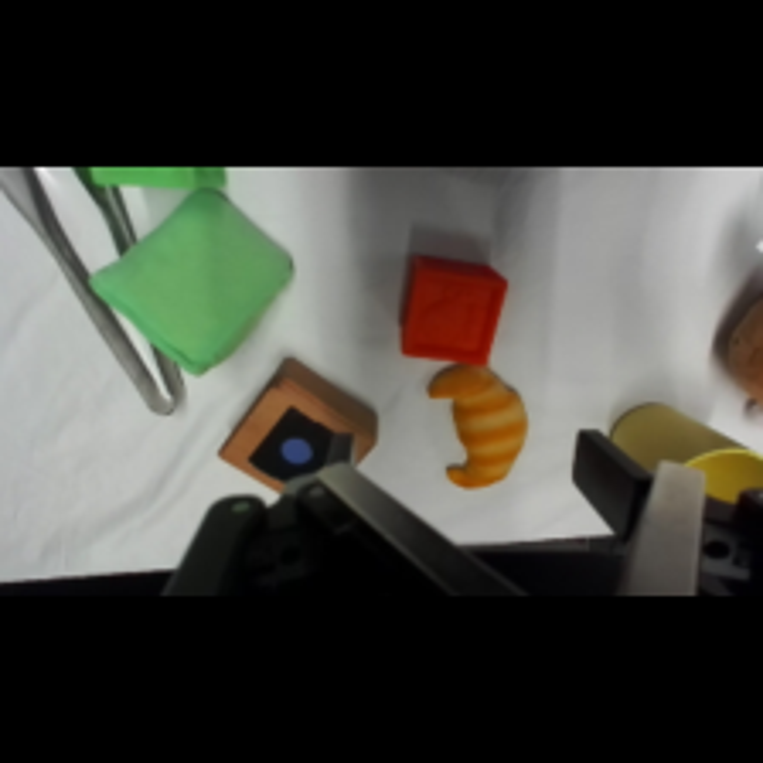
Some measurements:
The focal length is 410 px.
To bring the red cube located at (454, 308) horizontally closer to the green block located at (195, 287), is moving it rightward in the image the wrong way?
Yes
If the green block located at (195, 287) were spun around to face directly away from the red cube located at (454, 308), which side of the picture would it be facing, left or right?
Left
